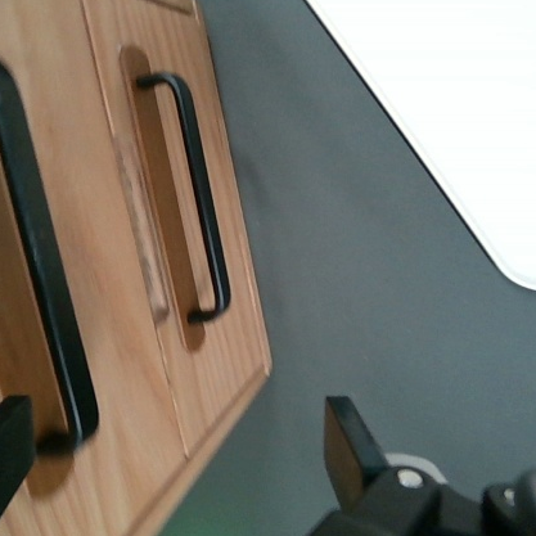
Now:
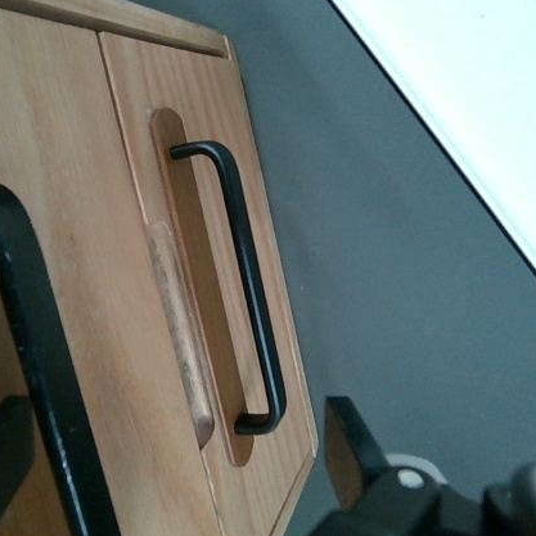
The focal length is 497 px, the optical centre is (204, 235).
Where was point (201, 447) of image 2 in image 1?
[155, 325]
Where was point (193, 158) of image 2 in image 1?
[157, 90]
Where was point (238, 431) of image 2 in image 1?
[190, 321]
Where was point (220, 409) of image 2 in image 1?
[174, 301]
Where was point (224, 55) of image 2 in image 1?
[190, 14]
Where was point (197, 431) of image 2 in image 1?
[153, 313]
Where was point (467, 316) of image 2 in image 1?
[394, 243]
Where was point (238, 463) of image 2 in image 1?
[190, 349]
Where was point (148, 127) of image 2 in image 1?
[118, 59]
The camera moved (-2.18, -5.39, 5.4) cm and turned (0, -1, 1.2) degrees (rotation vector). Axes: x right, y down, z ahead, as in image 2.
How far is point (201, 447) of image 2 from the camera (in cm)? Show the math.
Same point in image 1: (155, 325)
Lens distortion: small
With the camera's turn undone = (155, 325) rotated by (0, 1, -1.2) degrees = (166, 326)
Parallax in y = 326 - 447 = -121 px
Pixels from centre = 326 - 235 = 91 px
Depth = (focal length · move down - pixels from centre · move ahead) / parallax = (497 · (-5.39) - 91 · 5.4) / (-121) = (-2678.83 - 491.4) / (-121) = -3170.23 / (-121) = 26.2 cm
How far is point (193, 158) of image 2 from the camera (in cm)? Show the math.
Same point in image 1: (157, 90)
Lens distortion: small
With the camera's turn undone = (157, 90) rotated by (0, 1, -1.2) degrees = (163, 91)
Parallax in y = 91 - 158 = -67 px
Pixels from centre = 91 - 235 = -144 px
Depth = (focal length · move down - pixels from centre · move ahead) / parallax = (497 · (-5.39) - (-144) · 5.4) / (-67) = (-2678.83 - (-777.6)) / (-67) = -1901.23 / (-67) = 28.4 cm
